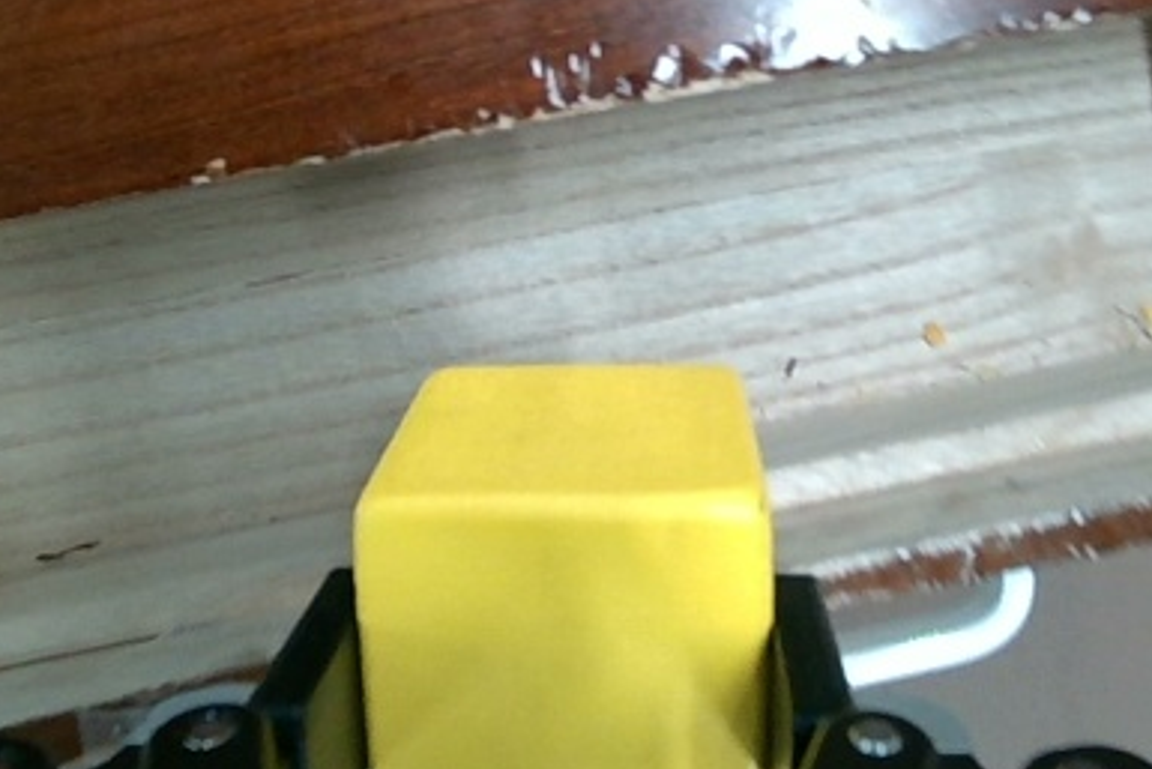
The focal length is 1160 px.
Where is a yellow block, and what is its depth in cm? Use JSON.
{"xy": [567, 555], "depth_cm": 13.7}
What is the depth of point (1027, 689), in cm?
41.4
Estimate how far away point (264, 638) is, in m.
0.22
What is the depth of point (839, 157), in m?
0.28
